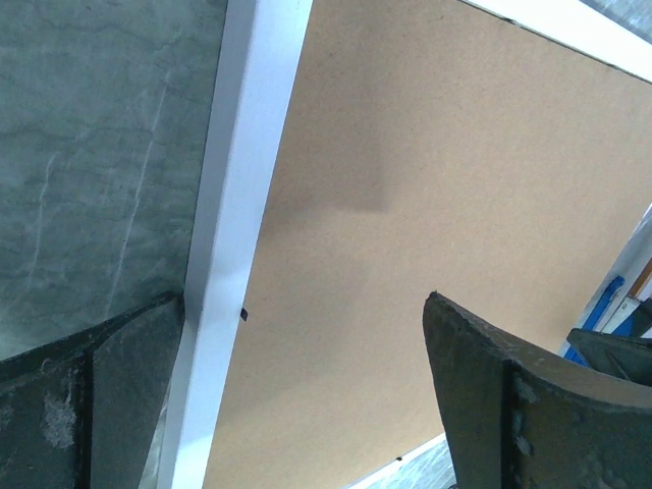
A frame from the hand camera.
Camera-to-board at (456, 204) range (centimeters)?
21.3 centimeters.

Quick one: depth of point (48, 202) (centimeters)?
10.9 centimeters.

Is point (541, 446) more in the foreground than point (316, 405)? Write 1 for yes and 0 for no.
1

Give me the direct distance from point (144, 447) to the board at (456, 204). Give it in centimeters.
16.5 centimeters.

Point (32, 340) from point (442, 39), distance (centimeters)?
16.2 centimeters.

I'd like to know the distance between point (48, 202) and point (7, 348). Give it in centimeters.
4.8 centimeters.

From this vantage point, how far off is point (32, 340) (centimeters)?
12.6 centimeters.

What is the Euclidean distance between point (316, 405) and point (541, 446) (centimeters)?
17.6 centimeters.

